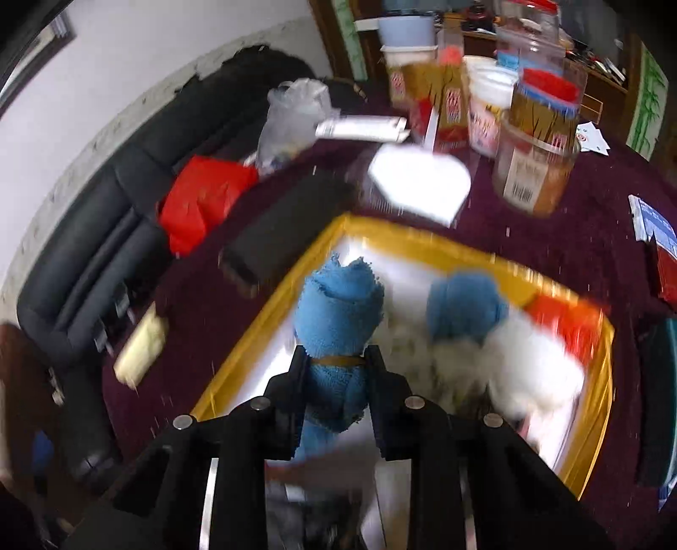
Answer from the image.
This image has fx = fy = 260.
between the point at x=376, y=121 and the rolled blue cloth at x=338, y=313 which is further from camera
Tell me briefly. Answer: The more distant is the point at x=376, y=121.
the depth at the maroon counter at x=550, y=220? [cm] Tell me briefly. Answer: Close to 18.8 centimeters.
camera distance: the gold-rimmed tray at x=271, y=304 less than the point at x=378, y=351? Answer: nope
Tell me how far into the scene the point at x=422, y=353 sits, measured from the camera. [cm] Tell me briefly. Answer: Roughly 14.1 centimeters.
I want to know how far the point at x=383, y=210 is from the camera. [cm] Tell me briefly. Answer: I'd say 24.0 centimeters.
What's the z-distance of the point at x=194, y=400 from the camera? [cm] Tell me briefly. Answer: The point at x=194, y=400 sits about 18.8 centimeters away.
